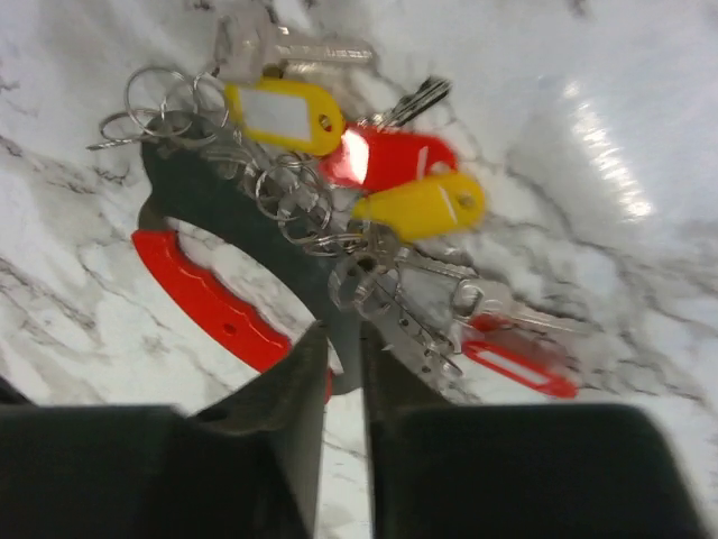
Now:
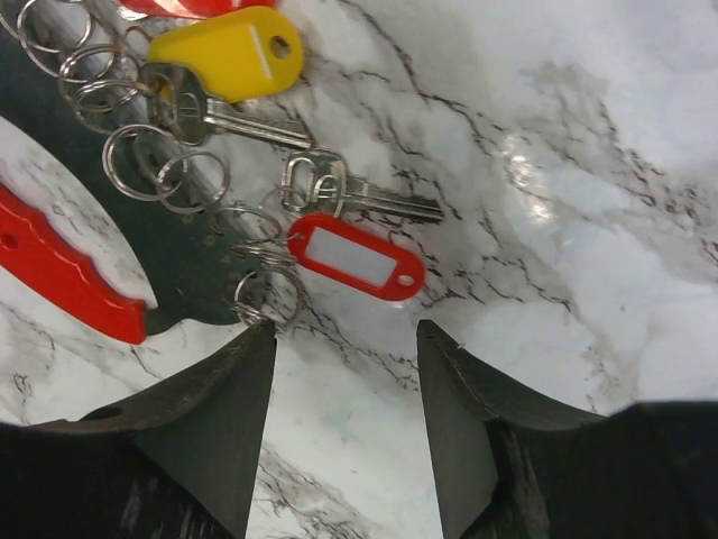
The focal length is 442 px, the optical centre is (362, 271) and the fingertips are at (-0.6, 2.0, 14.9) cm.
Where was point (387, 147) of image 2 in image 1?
[540, 277]
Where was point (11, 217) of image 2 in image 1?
[233, 312]
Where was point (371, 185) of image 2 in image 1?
[523, 304]
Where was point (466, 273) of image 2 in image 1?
[602, 371]
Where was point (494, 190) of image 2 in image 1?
[636, 312]
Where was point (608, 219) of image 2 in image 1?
out of view
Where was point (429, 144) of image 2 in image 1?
[579, 276]
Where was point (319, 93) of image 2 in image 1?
[485, 238]
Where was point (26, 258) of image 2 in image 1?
[241, 341]
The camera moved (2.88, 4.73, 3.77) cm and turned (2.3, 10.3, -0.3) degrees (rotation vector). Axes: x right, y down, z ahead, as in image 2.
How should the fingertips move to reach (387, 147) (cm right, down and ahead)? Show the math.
In image 1: (540, 277)
Lens distortion: small
Corrected for the turn = (540, 277) rotated by (-2.3, -10.3, 0.3) degrees = (453, 295)
Disparity in y = 295 − 147 = 148 px
Pixels from centre = 295 − 271 = 24 px
Depth = (focal length × move down − pixels from centre × move ahead) / disparity = (442 × 4.73 − 24 × 3.77) / 148 = (2090.66 − 90.48) / 148 = 2000.18 / 148 = 13.5 cm
Right of the camera = (x − centre x) × depth / focal length = (387 − 362) × 13.5 / 442 = 0.8 cm
Down from the camera = (y − centre y) × depth / focal length = (147 − 271) × 13.5 / 442 = -3.8 cm
Offset = (right, down, depth) − fingertips = (0.8, -3.8, 13.5) − (-0.6, 2.0, 14.9) = (1.4, -5.8, -1.4) cm
Would closing now pinch that exact spot? no
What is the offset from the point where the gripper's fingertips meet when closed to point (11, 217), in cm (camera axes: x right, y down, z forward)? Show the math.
In image 1: (233, 312)
Lens distortion: small
Corrected for the turn = (233, 312) rotated by (-2.3, -10.3, 0.3) degrees = (140, 333)
Disparity in x = 140 − 11 = 129 px
Pixels from centre = 140 − 362 = -222 px
Depth = (focal length × move right − pixels from centre × move ahead) / disparity = (442 × 2.88 − (-222) × 3.77) / 129 = (1272.96 − (-836.94)) / 129 = 2109.9 / 129 = 16.4 cm
Right of the camera ≈ -13.2 cm
Down from the camera ≈ -2.1 cm
Offset = (right, down, depth) − fingertips = (-13.2, -2.1, 16.4) − (-0.6, 2.0, 14.9) = (-12.6, -4.1, 1.5) cm
Would closing now pinch that exact spot? no
